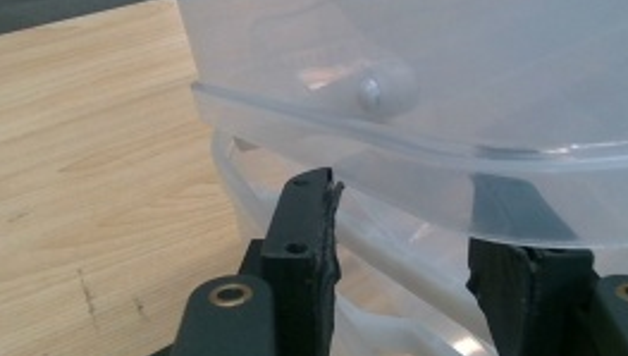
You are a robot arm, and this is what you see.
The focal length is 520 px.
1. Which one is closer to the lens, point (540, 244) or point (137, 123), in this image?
point (540, 244)
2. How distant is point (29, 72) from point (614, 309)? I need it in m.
0.430 meters
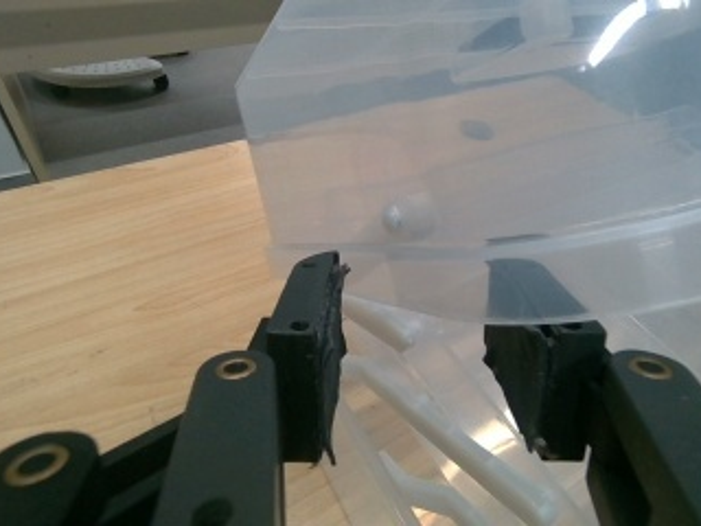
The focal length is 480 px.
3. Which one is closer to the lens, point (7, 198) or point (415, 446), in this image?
point (415, 446)
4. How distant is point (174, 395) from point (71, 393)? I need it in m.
0.059 meters
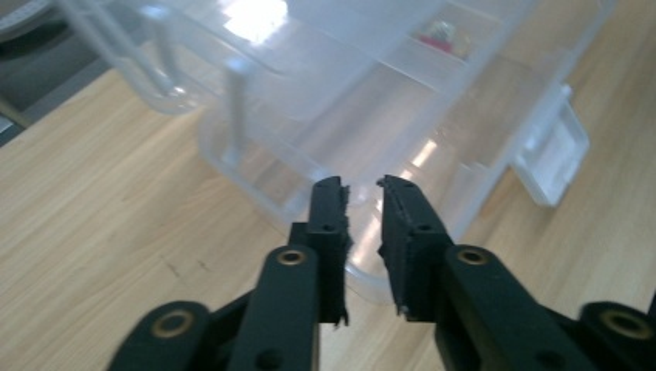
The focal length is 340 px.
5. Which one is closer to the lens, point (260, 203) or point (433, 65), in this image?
point (260, 203)
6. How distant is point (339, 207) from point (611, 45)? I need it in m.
0.439 meters
